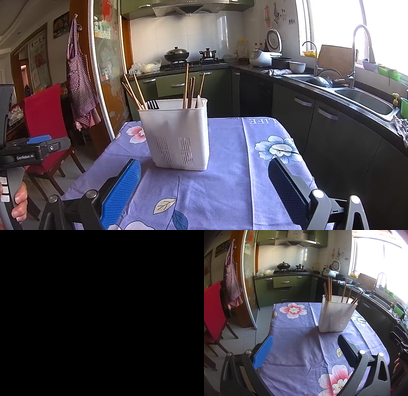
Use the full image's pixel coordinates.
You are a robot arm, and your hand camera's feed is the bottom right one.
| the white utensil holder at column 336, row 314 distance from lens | 28.6 centimetres |
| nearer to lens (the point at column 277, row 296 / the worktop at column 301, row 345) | the worktop at column 301, row 345 |
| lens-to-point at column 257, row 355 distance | 6.5 centimetres |
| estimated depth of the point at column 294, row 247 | 156.7 centimetres |
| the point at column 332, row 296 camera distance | 30.7 centimetres |
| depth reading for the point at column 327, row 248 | 153.5 centimetres |
